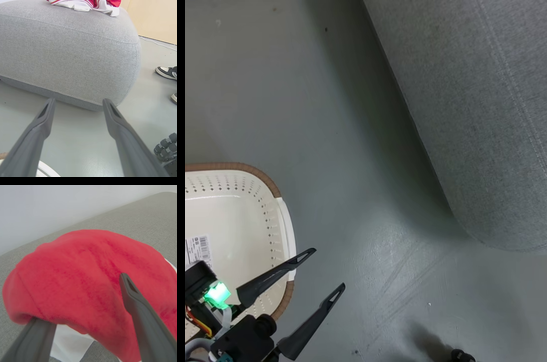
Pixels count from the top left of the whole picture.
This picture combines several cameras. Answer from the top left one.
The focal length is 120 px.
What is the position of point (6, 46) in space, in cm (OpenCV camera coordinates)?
(-25.1, -12.8, 35.0)

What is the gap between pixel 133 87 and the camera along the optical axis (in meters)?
0.74

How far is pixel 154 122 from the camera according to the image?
558 millimetres

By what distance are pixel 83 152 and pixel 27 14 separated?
44.6 cm

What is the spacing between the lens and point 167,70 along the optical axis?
890 millimetres

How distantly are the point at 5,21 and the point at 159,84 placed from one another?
0.88 meters

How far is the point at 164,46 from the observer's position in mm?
1581

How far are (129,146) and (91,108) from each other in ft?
1.32

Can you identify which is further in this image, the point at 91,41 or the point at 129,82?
the point at 129,82

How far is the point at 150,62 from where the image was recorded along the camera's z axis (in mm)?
1077

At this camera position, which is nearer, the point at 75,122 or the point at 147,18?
the point at 75,122

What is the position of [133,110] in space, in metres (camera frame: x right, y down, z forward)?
(0.210, 0.104, 0.586)

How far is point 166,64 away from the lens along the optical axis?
1.13 m

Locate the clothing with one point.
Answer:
(86,3)

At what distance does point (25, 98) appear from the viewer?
1.645 feet

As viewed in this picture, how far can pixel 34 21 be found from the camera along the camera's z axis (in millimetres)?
315

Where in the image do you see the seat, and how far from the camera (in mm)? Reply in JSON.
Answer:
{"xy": [61, 49], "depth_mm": 323}

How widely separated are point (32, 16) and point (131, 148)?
386 mm
